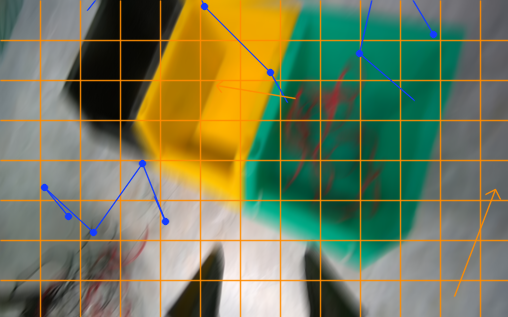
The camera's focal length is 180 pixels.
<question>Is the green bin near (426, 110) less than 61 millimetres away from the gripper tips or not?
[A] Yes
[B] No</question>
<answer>B</answer>
